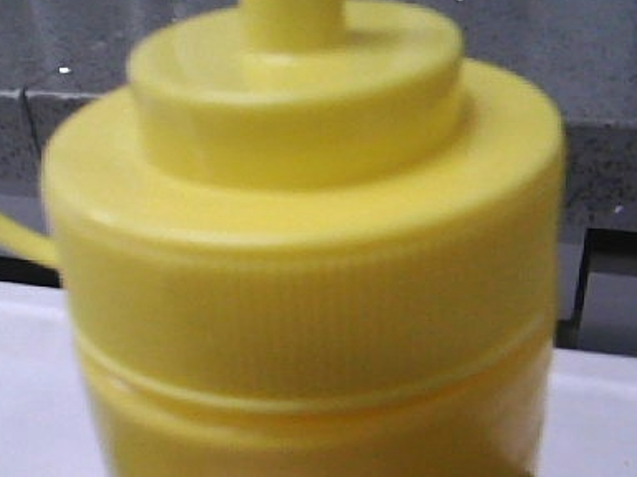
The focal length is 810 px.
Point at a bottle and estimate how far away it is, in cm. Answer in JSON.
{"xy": [305, 214], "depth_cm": 7.5}
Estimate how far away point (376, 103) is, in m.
0.078
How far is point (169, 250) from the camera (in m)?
0.076
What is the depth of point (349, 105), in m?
0.077
